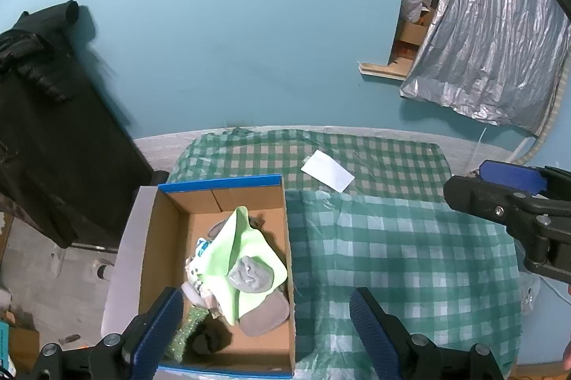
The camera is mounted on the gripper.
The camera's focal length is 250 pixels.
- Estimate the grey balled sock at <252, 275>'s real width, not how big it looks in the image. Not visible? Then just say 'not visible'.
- 6.4cm
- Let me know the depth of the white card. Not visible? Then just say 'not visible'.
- 90.2cm
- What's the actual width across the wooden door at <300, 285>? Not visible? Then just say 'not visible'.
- not visible
